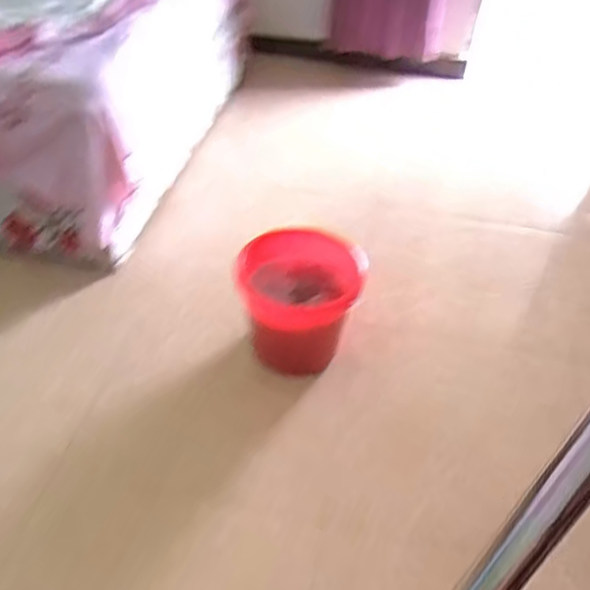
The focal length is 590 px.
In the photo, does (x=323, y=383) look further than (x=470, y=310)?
No

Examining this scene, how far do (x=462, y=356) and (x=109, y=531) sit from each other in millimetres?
956

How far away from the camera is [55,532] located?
3.858 feet

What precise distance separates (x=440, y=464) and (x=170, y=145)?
1.362 m

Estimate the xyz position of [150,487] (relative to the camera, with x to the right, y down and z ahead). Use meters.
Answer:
(-0.297, 0.396, 1.223)

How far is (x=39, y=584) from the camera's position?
3.718 ft

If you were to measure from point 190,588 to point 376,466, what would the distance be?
1.500 feet

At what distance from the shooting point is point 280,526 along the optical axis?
1.216 m

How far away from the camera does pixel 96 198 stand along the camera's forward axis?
5.114 ft

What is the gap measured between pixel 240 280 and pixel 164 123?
0.890 m

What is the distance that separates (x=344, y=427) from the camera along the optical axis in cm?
137.4

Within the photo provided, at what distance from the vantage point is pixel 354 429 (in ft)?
4.520

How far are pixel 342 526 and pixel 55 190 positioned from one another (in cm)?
109.3

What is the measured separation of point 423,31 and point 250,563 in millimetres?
1982

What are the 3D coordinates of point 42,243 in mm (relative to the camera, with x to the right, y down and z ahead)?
(-733, -148, 1725)

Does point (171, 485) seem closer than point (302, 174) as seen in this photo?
Yes

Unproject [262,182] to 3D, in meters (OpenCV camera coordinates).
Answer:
(-0.115, -0.403, 2.129)

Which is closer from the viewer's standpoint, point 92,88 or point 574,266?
point 92,88

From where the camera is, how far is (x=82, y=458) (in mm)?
1220

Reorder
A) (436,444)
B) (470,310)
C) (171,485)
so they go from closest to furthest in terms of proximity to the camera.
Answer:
(171,485) → (436,444) → (470,310)

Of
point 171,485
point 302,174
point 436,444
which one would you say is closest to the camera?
point 171,485

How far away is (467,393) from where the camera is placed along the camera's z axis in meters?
1.510

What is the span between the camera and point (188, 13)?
6.330 feet
